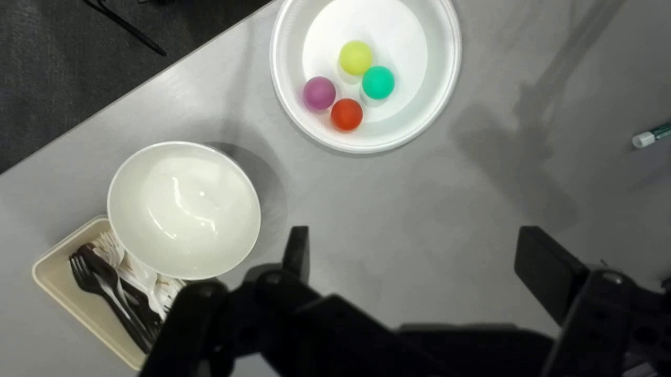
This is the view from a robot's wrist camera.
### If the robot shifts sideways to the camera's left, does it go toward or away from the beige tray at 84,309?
toward

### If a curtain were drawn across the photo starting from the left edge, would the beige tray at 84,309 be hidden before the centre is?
yes

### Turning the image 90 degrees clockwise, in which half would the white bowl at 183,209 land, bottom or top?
top

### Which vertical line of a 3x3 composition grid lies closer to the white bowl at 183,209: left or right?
left

